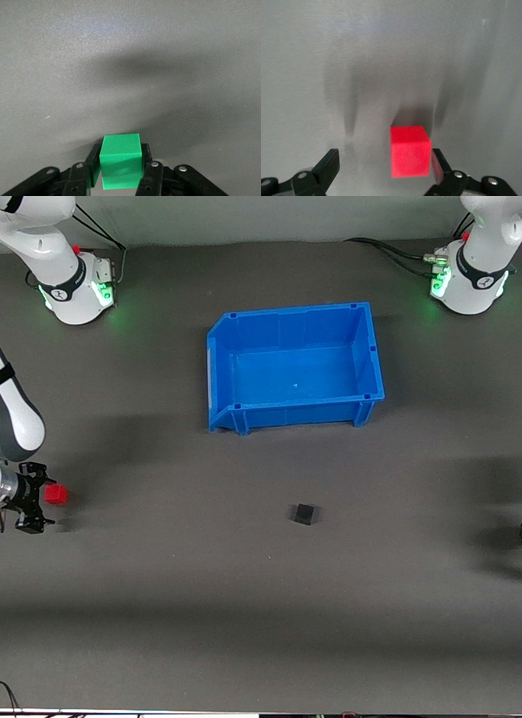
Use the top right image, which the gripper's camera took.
Quick one: depth of the spot at (446, 67)? Use a full sentence. Answer: The distance between the camera and the spot at (446, 67) comes out to 14.5 cm.
Quick one: depth of the spot at (380, 98)? Use a full sentence. Answer: The distance between the camera and the spot at (380, 98) comes out to 14.8 cm.
Quick one: depth of the red cube located at (409, 151)? Use a full sentence. Answer: The distance between the camera and the red cube located at (409, 151) comes out to 12.8 cm.
Quick one: depth of the spot at (479, 48)? Use a full sentence. Answer: The distance between the camera and the spot at (479, 48) comes out to 14.3 cm.
Quick one: depth of the spot at (474, 63)? Use a full sentence. Answer: The distance between the camera and the spot at (474, 63) comes out to 14.6 cm.
Quick one: depth of the spot at (331, 10)? Use a full sentence. Answer: The distance between the camera and the spot at (331, 10) comes out to 12.8 cm.
